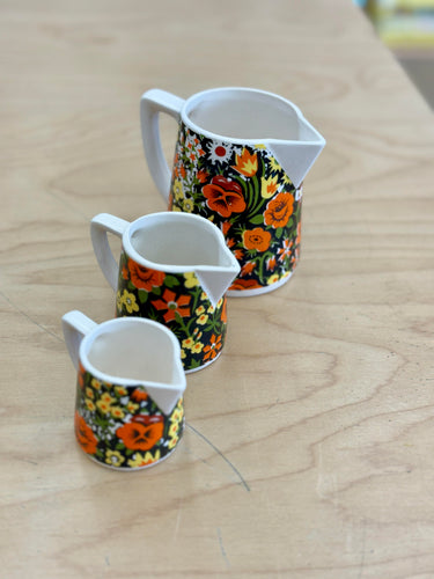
The real-world width of the pouring spout seen at (298, 152) is close to 1.2 inches.
The ceramic measuring cup seen at (238, 173) is approximately 3.8 inches in width.
The z-distance from the camera to the pouring spout seen at (298, 152) is 23.7 inches.
Tip to tip, the pitcher handle seen at (153, 133) measures about 2.8 inches.
